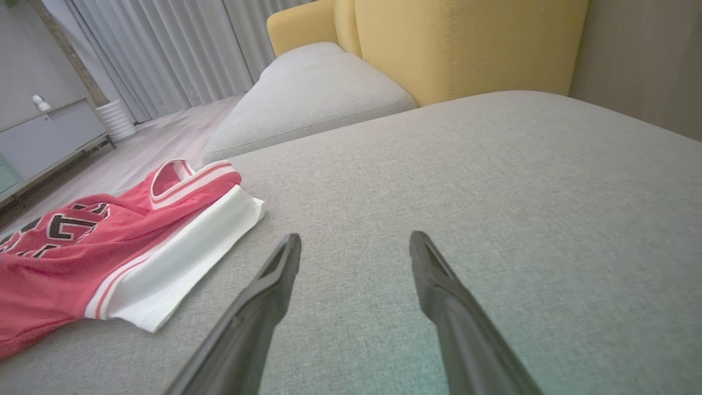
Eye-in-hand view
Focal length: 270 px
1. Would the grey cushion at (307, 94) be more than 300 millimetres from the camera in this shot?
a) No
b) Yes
b
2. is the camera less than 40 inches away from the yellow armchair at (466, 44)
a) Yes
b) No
a
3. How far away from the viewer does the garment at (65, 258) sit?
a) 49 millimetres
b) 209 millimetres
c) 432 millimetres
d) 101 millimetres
b
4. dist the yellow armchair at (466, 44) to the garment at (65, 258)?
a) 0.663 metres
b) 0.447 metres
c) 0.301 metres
a
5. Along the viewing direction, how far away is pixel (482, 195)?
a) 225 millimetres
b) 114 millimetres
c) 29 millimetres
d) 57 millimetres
a
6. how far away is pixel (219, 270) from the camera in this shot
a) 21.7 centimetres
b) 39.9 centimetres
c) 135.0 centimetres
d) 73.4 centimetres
a
